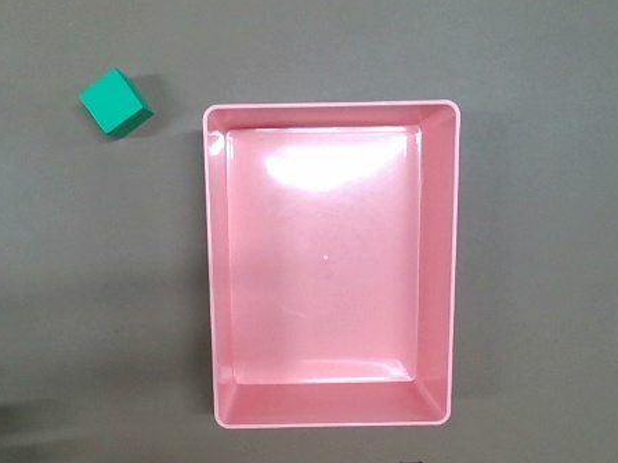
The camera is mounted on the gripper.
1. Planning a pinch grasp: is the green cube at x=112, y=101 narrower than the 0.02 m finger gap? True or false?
false
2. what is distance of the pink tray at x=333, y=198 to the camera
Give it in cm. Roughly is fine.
61 cm
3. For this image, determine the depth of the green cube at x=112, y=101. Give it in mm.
553 mm
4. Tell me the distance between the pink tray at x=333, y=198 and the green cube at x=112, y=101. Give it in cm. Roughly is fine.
26 cm
